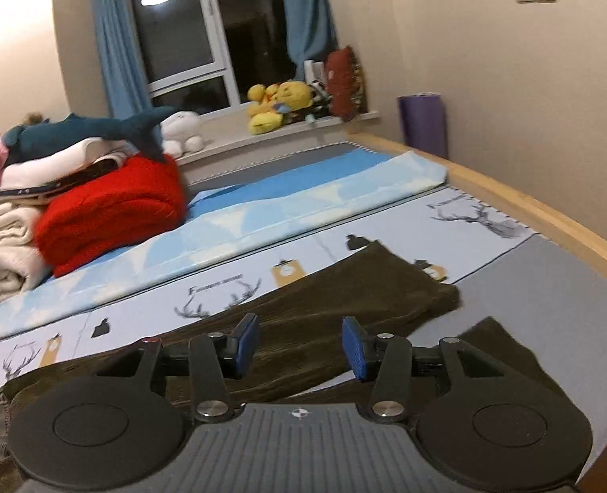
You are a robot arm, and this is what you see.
### Compare the depth of the red blanket seen at column 108, row 215 and point column 417, row 266. Which is farther?
red blanket seen at column 108, row 215

### Work out how far the plush shark seen at column 85, row 132 is from the camera's viewpoint. [metres] Number only.
0.833

### how far away is point column 286, row 295 from the camera in this shot
[metres] Number only.
0.536

